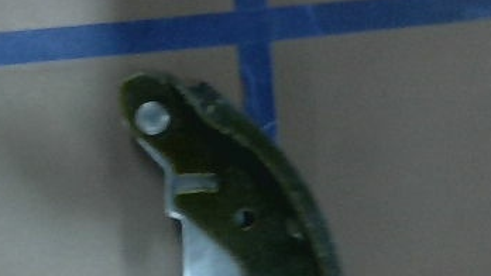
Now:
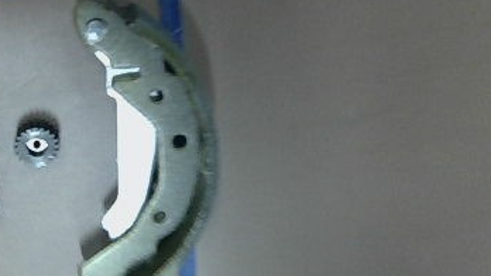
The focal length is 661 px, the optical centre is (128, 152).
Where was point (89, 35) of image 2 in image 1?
[141, 126]
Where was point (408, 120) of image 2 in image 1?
out of view
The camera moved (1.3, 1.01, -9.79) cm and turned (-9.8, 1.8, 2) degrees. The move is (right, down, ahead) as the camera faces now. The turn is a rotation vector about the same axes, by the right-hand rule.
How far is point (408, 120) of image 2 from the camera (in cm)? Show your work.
Same point in image 1: out of view, so can't triangulate
Estimated depth ≈ 33.5 cm
